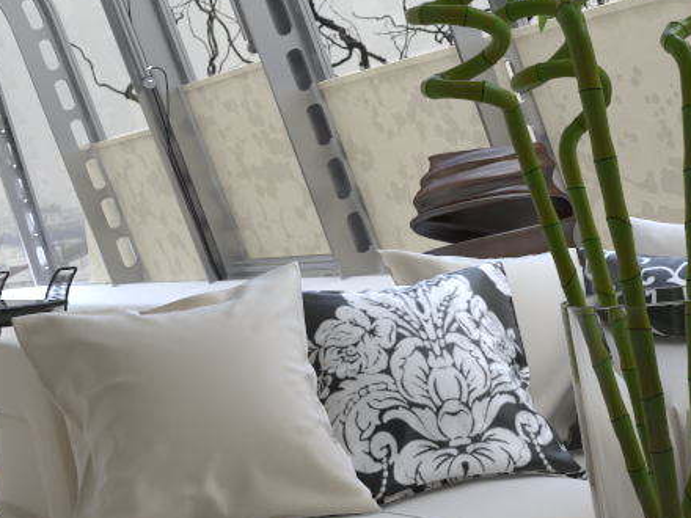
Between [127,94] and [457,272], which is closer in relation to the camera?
[457,272]

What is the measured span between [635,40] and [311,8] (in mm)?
2193

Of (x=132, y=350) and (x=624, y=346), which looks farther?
(x=132, y=350)

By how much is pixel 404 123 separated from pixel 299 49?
802 mm

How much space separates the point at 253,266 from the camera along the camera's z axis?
8240 millimetres

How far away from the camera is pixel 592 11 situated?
17.4ft

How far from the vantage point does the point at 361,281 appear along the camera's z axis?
6.94 m

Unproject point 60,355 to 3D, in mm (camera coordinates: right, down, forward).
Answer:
(-560, 189, 2715)

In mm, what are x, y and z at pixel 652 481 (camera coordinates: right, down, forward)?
(284, 206, 1315)

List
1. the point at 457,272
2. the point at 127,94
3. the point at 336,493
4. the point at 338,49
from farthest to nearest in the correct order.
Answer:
the point at 127,94 → the point at 338,49 → the point at 457,272 → the point at 336,493

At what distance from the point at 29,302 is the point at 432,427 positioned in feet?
16.8

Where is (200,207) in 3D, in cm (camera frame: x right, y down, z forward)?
(-88, -31, 842)

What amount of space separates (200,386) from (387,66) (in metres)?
4.07

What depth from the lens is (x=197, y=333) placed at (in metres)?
2.69

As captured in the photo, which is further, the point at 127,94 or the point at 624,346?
the point at 127,94

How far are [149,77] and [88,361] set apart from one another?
5.64 m

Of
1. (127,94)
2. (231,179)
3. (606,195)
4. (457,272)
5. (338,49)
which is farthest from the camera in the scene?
(127,94)

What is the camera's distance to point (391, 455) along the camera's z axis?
109 inches

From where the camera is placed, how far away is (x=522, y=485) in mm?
2739

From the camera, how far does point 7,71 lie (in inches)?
420

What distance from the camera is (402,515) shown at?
8.67 feet

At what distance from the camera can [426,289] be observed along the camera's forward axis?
3.01 metres

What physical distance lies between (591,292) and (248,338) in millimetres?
966
